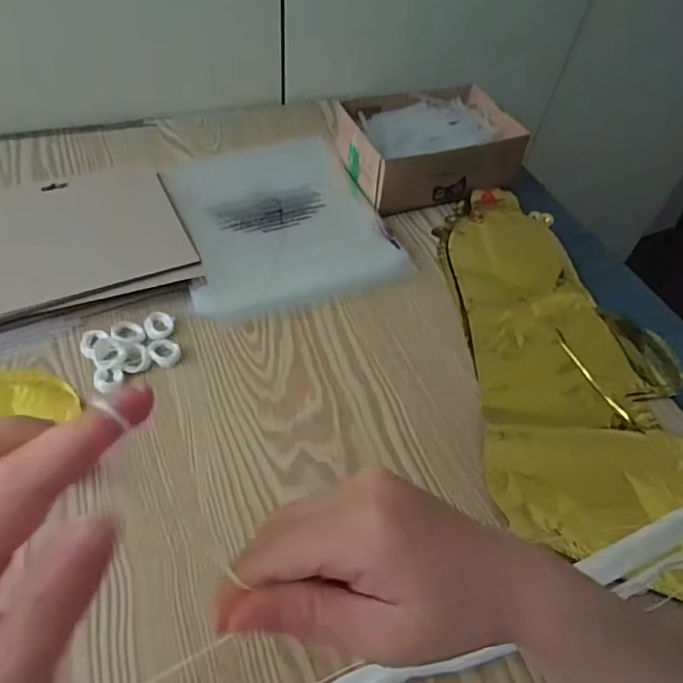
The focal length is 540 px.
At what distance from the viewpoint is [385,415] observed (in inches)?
17.15

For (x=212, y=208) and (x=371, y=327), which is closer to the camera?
(x=371, y=327)

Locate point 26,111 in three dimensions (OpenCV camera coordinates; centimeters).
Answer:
(-37.8, -27.6, 64.3)

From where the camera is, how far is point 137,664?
1.036 feet

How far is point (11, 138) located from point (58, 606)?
0.650 m

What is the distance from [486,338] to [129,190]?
0.392m

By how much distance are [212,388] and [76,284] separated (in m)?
0.167

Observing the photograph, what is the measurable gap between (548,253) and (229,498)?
1.323ft

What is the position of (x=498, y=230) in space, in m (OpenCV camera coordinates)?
(0.171, -0.121, 0.586)

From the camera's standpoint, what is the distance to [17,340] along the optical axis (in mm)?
445

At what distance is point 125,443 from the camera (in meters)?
0.400

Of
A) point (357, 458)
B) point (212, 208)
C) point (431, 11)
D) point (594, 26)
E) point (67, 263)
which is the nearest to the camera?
point (357, 458)

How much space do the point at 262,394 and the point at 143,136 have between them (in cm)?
40.0

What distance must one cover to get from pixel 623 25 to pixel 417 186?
0.514 m

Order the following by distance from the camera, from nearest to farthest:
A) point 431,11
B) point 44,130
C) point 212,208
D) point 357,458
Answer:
point 357,458
point 212,208
point 44,130
point 431,11

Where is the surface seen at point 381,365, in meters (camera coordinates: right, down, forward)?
(0.035, 0.021, 0.466)

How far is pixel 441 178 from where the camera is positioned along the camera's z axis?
58.1 cm

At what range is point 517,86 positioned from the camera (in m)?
0.925

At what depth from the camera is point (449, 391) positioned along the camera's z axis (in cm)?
45.3

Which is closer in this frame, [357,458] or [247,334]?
[357,458]

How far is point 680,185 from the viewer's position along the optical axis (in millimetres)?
1296

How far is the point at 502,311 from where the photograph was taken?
0.509m

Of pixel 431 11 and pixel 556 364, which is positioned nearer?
pixel 556 364
